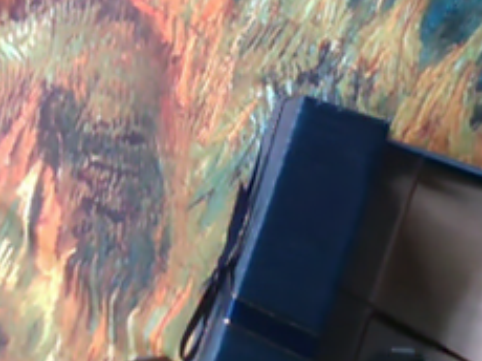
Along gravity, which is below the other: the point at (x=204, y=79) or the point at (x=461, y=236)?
The point at (x=204, y=79)

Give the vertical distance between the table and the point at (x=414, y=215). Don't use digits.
Fifty-nine millimetres

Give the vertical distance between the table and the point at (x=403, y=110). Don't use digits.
Zero millimetres

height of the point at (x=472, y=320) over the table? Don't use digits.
Fifty-nine millimetres

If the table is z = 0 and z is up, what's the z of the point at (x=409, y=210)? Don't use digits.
Fifty-nine millimetres

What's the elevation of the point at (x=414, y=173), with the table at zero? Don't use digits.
Sixty millimetres

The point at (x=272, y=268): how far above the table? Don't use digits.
One hundred eighteen millimetres

